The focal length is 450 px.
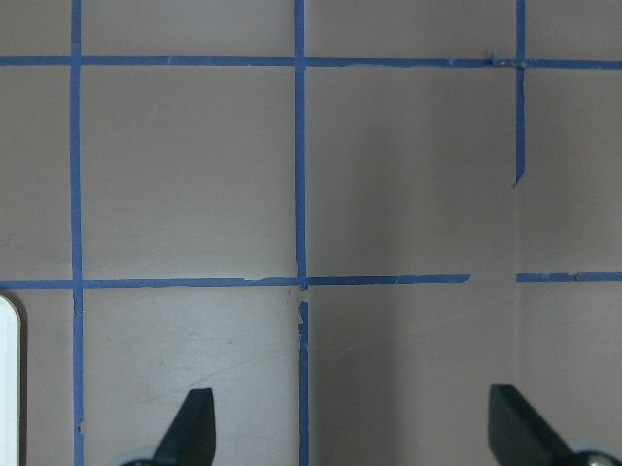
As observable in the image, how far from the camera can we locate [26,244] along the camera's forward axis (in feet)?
1.570

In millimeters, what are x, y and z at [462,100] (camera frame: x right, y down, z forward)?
(164, -149, 499)

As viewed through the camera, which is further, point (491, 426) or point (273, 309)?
point (273, 309)

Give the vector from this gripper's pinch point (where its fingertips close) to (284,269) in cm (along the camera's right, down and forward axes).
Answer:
(-4.5, -2.0, 33.0)

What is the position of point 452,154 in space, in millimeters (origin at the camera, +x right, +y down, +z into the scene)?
(153, -89, 499)

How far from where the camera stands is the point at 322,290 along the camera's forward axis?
492 mm

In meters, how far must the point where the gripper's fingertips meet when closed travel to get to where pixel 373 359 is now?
0.348

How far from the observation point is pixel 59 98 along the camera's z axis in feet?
1.576

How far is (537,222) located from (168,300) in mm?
415

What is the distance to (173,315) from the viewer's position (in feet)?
1.593

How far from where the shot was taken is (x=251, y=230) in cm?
48.9

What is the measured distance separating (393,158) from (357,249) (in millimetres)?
107

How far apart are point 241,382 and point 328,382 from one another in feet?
0.312

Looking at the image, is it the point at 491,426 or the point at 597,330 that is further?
the point at 597,330

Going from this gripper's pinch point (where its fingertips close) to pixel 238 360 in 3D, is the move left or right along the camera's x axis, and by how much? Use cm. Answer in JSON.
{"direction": "left", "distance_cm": 9.4}

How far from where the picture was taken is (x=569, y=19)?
0.503 m

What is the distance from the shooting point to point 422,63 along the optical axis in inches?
19.57

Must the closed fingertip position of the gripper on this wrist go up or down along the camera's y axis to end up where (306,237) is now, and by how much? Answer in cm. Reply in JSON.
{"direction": "up", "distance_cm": 5.5}

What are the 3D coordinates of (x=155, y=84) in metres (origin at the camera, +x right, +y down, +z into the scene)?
(-0.171, -0.162, 0.485)

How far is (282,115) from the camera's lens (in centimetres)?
49.1

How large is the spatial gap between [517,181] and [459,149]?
7.5 cm

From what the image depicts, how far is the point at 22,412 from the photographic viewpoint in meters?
0.477

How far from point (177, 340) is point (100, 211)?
0.529 ft

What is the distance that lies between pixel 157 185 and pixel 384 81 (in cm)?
27.2
